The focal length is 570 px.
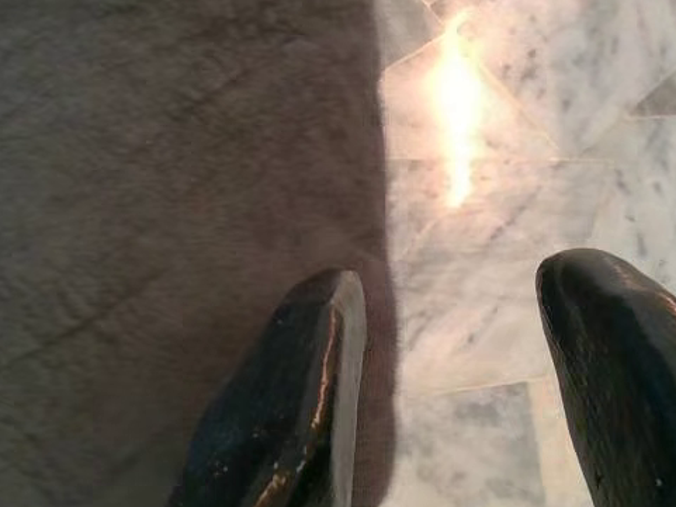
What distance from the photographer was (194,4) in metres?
0.11

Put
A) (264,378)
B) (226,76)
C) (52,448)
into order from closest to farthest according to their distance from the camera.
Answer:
(264,378), (52,448), (226,76)

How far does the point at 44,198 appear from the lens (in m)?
0.10

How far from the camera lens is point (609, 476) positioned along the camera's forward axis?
0.07m

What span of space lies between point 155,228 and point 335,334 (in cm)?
4.7

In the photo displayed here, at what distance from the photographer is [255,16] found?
0.382 ft

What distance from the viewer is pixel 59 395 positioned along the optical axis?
9.2cm

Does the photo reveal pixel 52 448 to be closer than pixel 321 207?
Yes

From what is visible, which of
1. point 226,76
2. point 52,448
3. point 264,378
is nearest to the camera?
point 264,378

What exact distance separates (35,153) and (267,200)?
0.04 metres

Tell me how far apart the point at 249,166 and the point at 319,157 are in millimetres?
15

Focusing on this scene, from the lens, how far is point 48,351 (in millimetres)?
93

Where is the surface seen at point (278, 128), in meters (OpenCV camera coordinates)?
(-0.012, -0.025, 0.116)

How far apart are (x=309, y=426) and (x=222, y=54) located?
81 millimetres

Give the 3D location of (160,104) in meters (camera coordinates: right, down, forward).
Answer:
(-0.033, -0.028, 0.107)

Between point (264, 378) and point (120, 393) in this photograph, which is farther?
point (120, 393)

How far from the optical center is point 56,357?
9.3 cm

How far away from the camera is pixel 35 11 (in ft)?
0.33

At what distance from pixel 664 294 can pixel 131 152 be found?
89mm

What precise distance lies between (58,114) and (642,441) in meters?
0.10

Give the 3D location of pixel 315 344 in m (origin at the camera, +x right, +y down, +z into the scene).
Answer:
(-0.003, 0.011, 0.071)

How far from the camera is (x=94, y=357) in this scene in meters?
0.10
